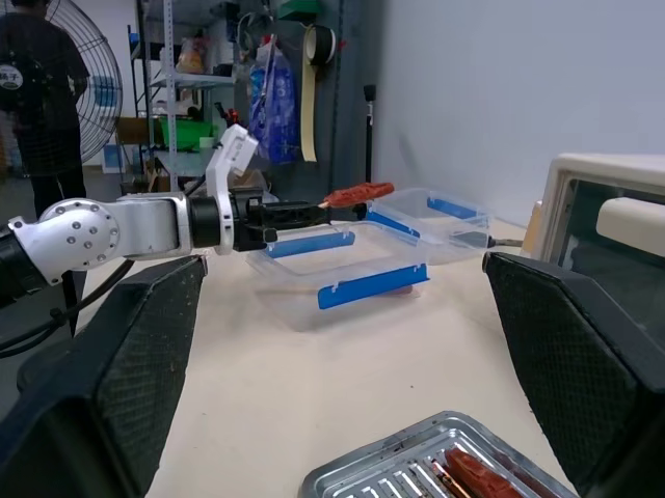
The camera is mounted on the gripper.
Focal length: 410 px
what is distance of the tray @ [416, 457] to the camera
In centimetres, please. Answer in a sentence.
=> Relative to the camera, the tray @ [416, 457] sits at a depth of 24.7 centimeters.
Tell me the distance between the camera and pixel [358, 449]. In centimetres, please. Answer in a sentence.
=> The depth at pixel [358, 449] is 24.6 centimeters.
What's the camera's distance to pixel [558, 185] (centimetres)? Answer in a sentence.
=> Pixel [558, 185] appears at a camera distance of 35.8 centimeters.
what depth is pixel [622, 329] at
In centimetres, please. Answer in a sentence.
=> The camera sees pixel [622, 329] at a depth of 6.2 centimeters.
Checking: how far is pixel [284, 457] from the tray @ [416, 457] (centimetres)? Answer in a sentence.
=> Going straight from pixel [284, 457] to the tray @ [416, 457] covers 8.1 centimeters.
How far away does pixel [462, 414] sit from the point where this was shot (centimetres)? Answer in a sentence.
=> Pixel [462, 414] lies at roughly 27.4 centimeters from the camera.
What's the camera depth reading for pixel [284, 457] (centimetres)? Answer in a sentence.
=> Along the camera's viewing axis, pixel [284, 457] is 25.4 centimeters out.
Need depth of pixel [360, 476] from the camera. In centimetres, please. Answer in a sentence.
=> The range from the camera to pixel [360, 476] is 23.2 centimeters.
